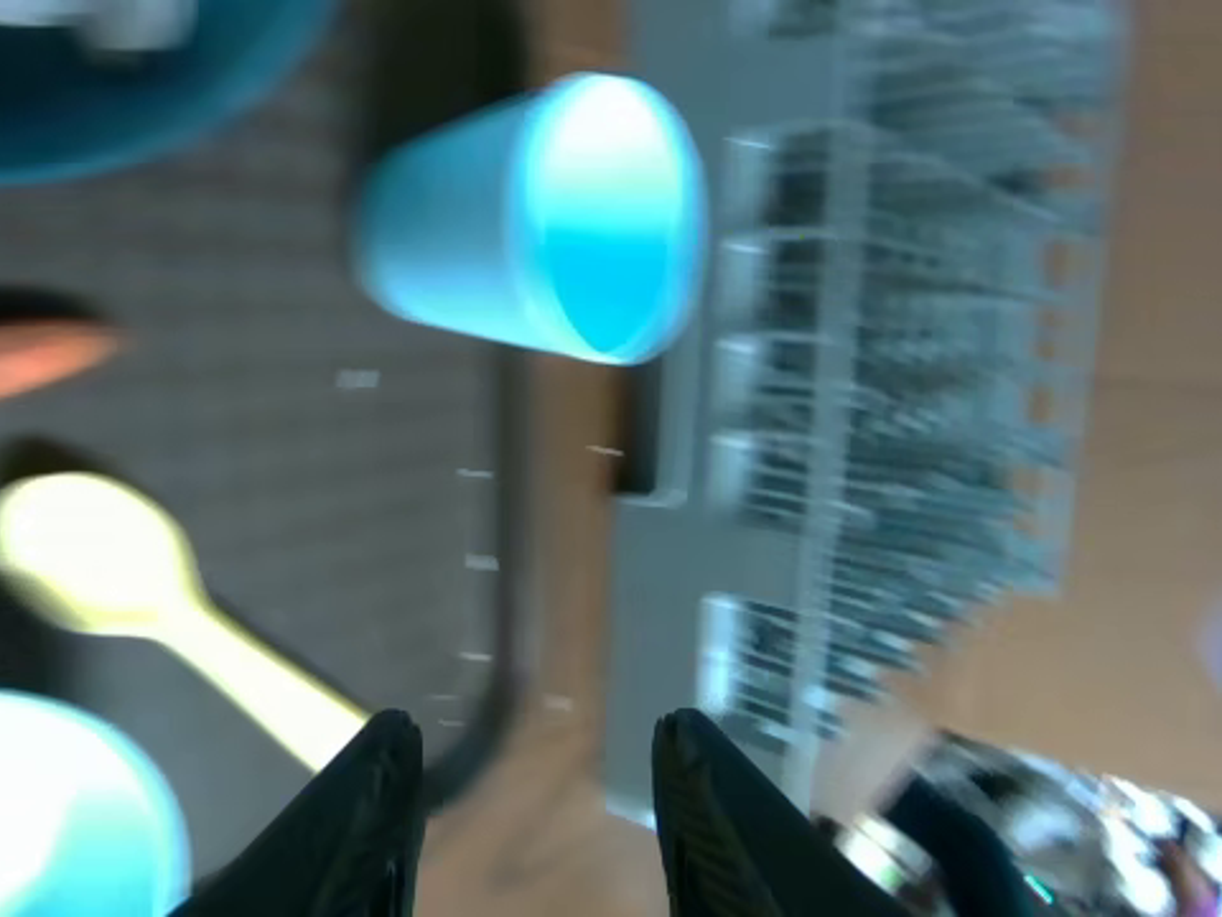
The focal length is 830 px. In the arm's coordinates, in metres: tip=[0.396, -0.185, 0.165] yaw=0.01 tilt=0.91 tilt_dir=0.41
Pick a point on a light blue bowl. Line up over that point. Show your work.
Light blue bowl: at (19, 115)
Going straight down, the gripper lands at: (25, 535)
Gap right in the picture ≈ -0.001 m
Gap up in the picture ≈ 0.092 m
Picture right, in the arm's axes = (cos(yaw), sin(yaw)) = (cos(0.01), sin(0.01)) = (1.000, 0.010)
Picture up, in the arm's axes = (-sin(yaw), cos(yaw)) = (-0.010, 1.000)
Move = gap right × picture right + gap up × picture up = -0.001 × (1.000, 0.010) + 0.092 × (-0.010, 1.000) = (-0.002, 0.092) m
Goal = tip + move = (0.396, -0.185) + (-0.002, 0.092) = (0.394, -0.093) m
Distance to move = √((-0.002)² + 0.092²) = 0.092 m
Lined up before the move (within 0.02 m)? 0.092 ≥ 0.02, so no
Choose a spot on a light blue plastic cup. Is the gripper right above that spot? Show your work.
Light blue plastic cup: at (500, 281)
Going straight down, the gripper lands at: (25, 535)
Gap right in the picture ≈ 0.094 m
Gap up in the picture ≈ 0.062 m
Picture right, in the arm's axes = (cos(yaw), sin(yaw)) = (cos(0.01), sin(0.01)) = (1.000, 0.010)
Picture up, in the arm's axes = (-sin(yaw), cos(yaw)) = (-0.010, 1.000)
Move = gap right × picture right + gap up × picture up = 0.094 × (1.000, 0.010) + 0.062 × (-0.010, 1.000) = (0.093, 0.063) m
Goal = tip + move = (0.396, -0.185) + (0.093, 0.063) = (0.489, -0.122) m
Distance to move = √(0.093² + 0.063²) = 0.112 m
Lined up (within 0.02 m)? 0.112 ≥ 0.02, so no
